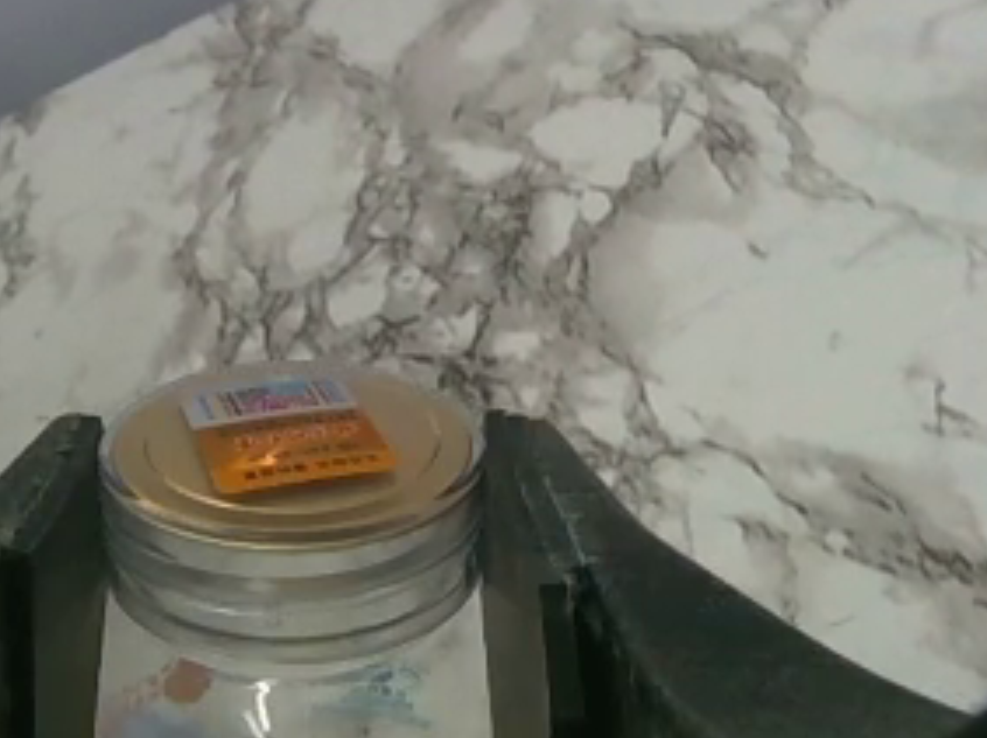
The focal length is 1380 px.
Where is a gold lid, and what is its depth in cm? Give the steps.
Pixel: (155, 470)
Opposite edges: (103, 454), (481, 454)
Apparent size = 481 − 103 = 378 px
Real size ≈ 3.7 cm
Depth = focal length × real size ÷ apparent size = 1380 × 3.7 ÷ 378 = 13.5 cm
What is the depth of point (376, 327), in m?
0.43
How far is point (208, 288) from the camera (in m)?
0.49
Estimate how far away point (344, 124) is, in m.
0.54
